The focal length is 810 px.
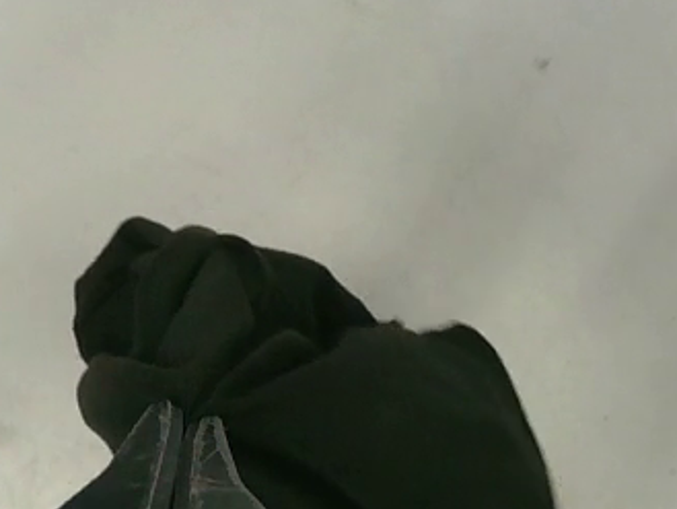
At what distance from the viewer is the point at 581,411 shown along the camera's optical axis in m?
0.539

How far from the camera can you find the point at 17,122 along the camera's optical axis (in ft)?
1.671

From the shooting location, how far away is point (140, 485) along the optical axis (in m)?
0.099

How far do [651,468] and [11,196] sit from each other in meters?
0.442

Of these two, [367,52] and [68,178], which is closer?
[68,178]

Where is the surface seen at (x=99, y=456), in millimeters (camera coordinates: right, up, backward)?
(-140, -119, -456)

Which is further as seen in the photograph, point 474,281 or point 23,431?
point 474,281

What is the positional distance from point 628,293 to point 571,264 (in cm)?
4.3

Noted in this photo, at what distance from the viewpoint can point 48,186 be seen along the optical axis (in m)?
0.501

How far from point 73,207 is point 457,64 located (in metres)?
0.286

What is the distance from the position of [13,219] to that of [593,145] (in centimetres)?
39.9

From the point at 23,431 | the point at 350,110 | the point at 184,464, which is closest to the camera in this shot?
the point at 184,464

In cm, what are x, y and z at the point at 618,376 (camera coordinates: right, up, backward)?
(18.0, -8.0, -55.4)

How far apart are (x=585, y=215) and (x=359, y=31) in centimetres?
20.0

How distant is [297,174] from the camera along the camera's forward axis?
1.786ft

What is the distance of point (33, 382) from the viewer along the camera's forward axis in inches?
18.10

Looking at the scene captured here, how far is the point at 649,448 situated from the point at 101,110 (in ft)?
1.365

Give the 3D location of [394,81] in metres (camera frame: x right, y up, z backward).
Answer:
(0.036, 0.118, -0.584)

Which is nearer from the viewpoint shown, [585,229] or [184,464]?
[184,464]

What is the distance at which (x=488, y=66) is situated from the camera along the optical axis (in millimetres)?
606

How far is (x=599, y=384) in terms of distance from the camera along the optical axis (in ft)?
1.801

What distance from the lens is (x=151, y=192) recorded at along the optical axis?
516 mm

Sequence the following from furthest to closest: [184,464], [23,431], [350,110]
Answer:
[350,110]
[23,431]
[184,464]
